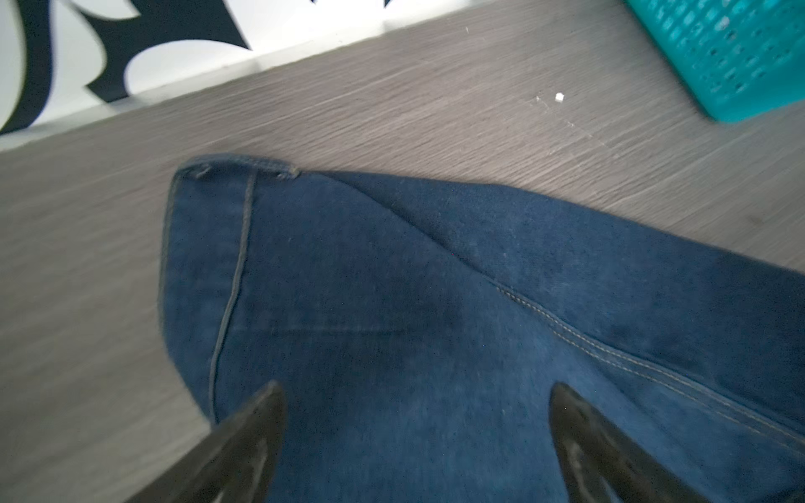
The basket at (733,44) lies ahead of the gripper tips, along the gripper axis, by 18.8cm.
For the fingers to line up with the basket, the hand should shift 24.3cm to the right.
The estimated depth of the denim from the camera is 17.6cm.
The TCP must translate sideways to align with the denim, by 0.4cm to the right.
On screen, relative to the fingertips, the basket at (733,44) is higher.
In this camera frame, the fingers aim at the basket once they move up.
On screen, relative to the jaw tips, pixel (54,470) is lower.
